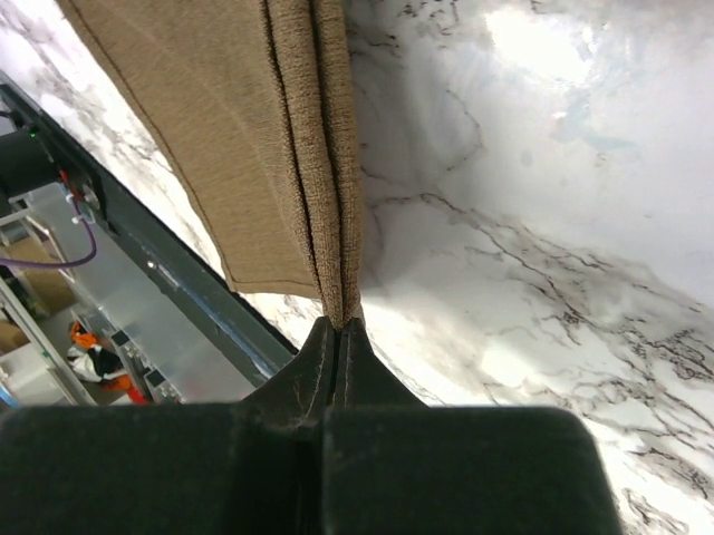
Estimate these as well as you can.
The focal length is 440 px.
Please give distance of the spot at <608, 405> from the spot at <162, 42>. (Unit: centimetres) Answer in JSON.
=> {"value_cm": 25.5}
How far is the spot at <520, 51> from me, looking through this camera (centimetres)? Answer in JSON.
=> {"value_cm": 12.3}
From this vantage point, how far off is the spot at <608, 405> (centimetres)? Answer in JSON.
=> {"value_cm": 16.9}
Report the depth difference of the spot at <102, 237> with respect to the spot at <517, 75>. (Unit: centimetres) Answer in JSON.
=> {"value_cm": 45.6}
Is the spot at <492, 382> farther from the camera than the spot at <71, 187>, or is it the other way around? Answer in JSON.
=> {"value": "spot at <71, 187>"}
How far apart are the spot at <520, 51> and the spot at <71, 187> in real space, point to point (centimetres)? Answer in JSON.
=> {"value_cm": 54.0}
Need depth of the spot at <162, 42> from the camera. (Unit: centimetres) Answer in JSON.
=> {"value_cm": 20.9}
